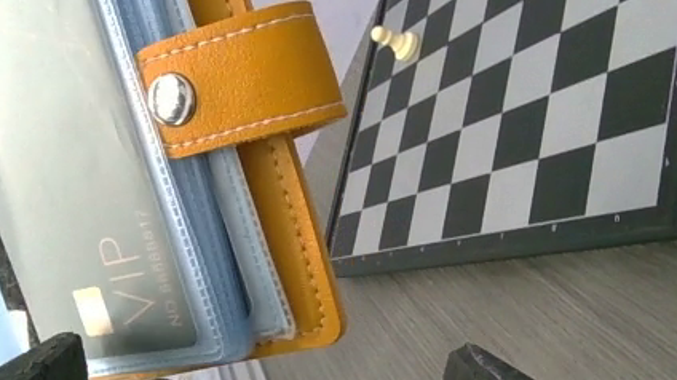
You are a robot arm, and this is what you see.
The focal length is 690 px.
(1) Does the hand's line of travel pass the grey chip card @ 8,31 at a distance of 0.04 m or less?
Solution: No.
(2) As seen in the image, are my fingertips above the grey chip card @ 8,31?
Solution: No.
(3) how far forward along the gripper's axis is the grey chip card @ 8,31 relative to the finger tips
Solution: 0.045 m.
